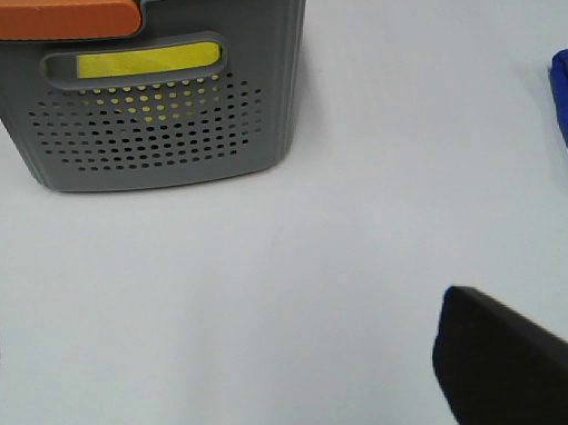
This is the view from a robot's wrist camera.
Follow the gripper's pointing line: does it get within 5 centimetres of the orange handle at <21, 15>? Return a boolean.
False
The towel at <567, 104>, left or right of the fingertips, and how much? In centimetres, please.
Right by 27 centimetres.
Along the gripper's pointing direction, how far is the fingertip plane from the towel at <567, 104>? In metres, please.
0.32 metres.
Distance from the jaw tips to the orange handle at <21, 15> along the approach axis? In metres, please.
0.21 metres.
